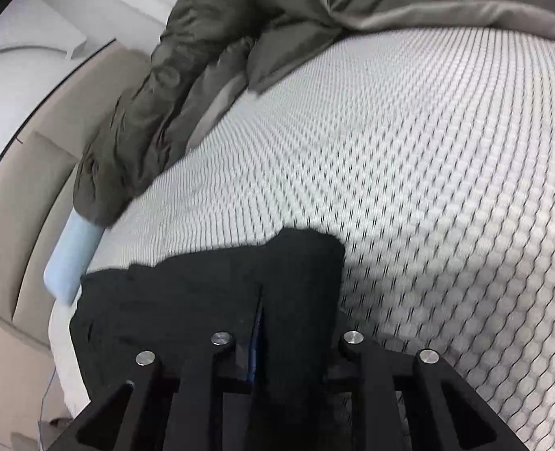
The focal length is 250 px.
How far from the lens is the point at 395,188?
0.161 m

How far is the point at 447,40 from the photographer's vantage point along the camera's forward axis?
0.615 feet

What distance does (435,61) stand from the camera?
0.188 m

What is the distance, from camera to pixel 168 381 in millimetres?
63

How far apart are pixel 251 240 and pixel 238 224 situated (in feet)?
0.111

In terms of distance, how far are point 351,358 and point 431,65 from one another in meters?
0.282

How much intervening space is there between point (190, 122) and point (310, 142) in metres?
0.307

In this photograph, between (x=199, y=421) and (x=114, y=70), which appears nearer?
(x=199, y=421)

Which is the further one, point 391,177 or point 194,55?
point 194,55

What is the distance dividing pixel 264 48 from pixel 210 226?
1.123ft

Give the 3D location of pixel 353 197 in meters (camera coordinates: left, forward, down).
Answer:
(-0.057, 0.182, -0.021)

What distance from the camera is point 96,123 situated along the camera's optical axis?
3.639ft

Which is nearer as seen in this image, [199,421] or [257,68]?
[199,421]

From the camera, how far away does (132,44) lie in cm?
121.1

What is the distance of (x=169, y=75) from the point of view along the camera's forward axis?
0.426 m

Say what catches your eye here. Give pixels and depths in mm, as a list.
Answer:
- heaped olive jacket [194, 71]: 431 mm
- white honeycomb mattress [418, 160]: 159 mm

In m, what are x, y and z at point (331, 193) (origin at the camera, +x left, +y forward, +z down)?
(-0.044, 0.198, -0.026)

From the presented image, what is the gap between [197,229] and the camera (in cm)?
30.4
